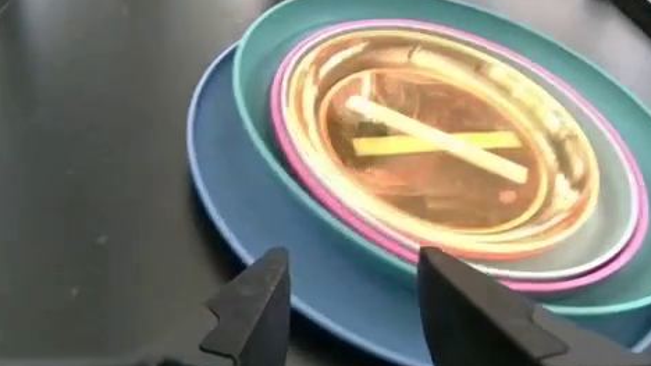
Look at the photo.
1. How far away does the orange top plate near (449, 160) sit from the point where this was shot? A rough figure will do. Say it as you would aloud.
twenty-four centimetres
2. How far is point (121, 131) from where the picture was taken? A rough figure will do. Say it as you would aloud.
twenty-four centimetres
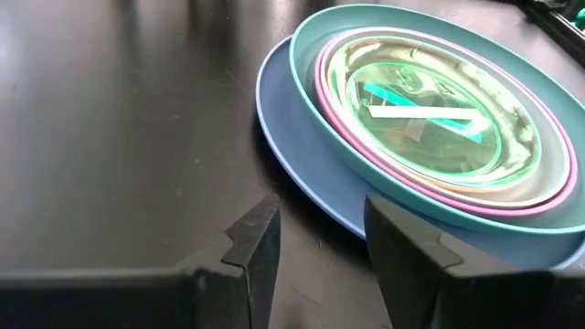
3. How far away does the blue plate near (303, 174) sit from the point where this was shot? A rough figure will do. Say it as you would aloud.
nineteen centimetres
4. How far is the translucent green plate near (430, 115) from where the picture was taken? A rough figure will do. Say it as you would aloud.
twenty-four centimetres
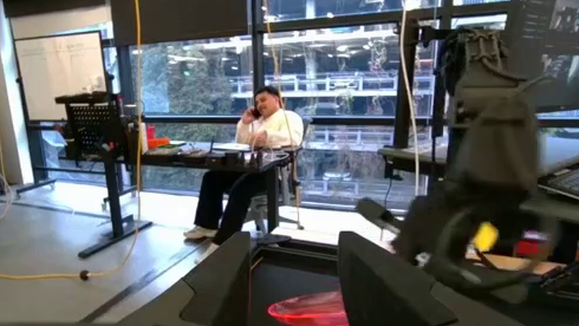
5. How far away does the table near (254, 152) sit from the point where this was shot? A rough figure will do. Say it as you would aloud.
two hundred thirty-one centimetres
6. How far is point (187, 220) from where the picture was taken? A rough figure will do. Say it as you would aloud.
three hundred thirty-seven centimetres
